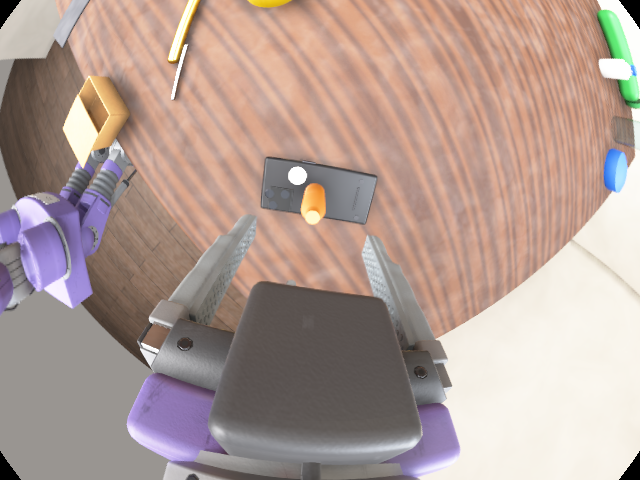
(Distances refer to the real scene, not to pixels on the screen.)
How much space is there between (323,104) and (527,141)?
1.179 feet

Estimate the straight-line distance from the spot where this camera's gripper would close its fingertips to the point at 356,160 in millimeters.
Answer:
173

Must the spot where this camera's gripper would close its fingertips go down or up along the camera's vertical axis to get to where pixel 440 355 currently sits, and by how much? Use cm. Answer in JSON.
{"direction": "down", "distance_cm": 4.8}

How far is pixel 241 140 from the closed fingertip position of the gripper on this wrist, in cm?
20.1

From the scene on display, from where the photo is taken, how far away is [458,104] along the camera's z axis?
25.1cm

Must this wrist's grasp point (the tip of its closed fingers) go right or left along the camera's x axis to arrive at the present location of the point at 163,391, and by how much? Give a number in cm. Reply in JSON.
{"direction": "left", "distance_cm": 2.9}

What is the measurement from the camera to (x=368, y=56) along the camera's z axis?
0.229 metres

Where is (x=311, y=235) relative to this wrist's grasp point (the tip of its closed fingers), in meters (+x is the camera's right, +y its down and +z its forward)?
(-0.006, -0.003, 0.178)

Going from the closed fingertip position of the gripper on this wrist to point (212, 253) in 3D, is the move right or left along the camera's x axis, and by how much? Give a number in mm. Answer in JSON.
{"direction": "left", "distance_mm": 47}

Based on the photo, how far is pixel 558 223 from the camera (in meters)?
0.329

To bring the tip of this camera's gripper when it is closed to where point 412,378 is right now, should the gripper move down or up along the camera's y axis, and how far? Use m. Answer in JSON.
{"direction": "down", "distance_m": 0.043}

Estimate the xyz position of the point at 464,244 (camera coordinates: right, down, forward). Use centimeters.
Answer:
(25.5, 0.8, 35.3)

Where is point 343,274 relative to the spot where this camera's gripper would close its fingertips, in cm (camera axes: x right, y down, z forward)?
(4.6, 6.1, 21.0)

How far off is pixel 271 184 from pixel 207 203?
0.110 metres

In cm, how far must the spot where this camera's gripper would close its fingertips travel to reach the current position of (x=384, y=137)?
19.8

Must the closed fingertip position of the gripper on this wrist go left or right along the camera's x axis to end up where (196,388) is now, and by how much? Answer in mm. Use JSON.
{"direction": "left", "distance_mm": 22}

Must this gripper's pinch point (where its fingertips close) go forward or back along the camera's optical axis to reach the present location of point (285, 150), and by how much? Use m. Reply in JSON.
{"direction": "forward", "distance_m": 0.121}

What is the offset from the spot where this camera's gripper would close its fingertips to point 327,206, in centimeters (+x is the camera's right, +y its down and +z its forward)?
(1.7, -4.3, 14.8)

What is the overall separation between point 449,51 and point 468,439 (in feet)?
4.568

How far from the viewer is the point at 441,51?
0.708ft
